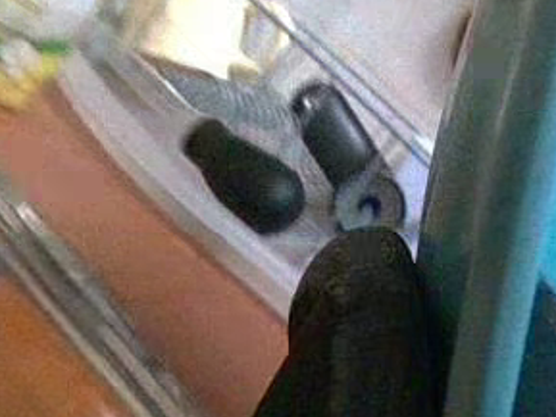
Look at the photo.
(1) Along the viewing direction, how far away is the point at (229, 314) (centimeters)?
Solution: approximately 40.2 centimeters
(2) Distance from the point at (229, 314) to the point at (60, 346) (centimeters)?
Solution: approximately 12.5 centimeters
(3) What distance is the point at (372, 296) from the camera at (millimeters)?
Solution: approximately 73 millimeters
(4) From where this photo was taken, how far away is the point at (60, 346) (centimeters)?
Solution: approximately 29.0 centimeters
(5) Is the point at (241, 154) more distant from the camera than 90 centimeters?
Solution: no
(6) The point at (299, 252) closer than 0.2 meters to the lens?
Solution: no
